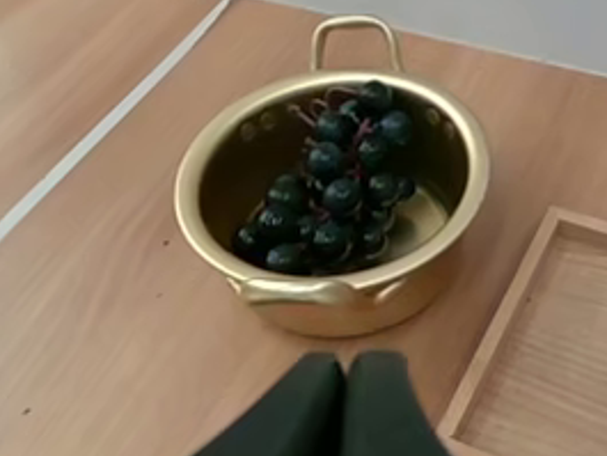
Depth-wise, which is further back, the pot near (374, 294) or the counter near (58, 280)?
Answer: The counter.
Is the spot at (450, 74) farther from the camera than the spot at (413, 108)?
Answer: Yes.
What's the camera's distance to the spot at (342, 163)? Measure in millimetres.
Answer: 492 millimetres.
